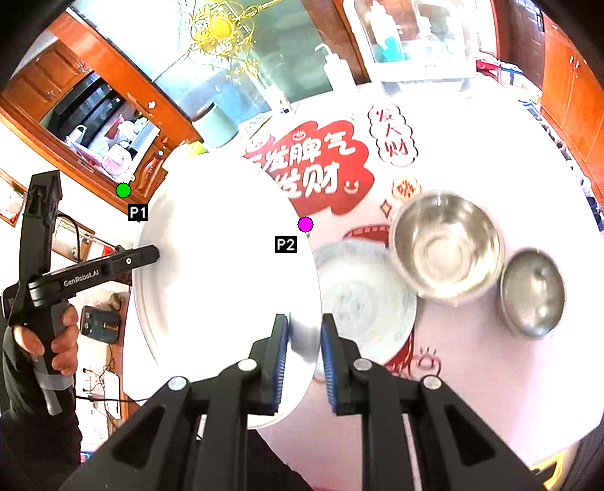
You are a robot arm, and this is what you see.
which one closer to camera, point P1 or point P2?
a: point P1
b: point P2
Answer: b
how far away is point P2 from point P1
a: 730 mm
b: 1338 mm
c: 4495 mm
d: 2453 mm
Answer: b
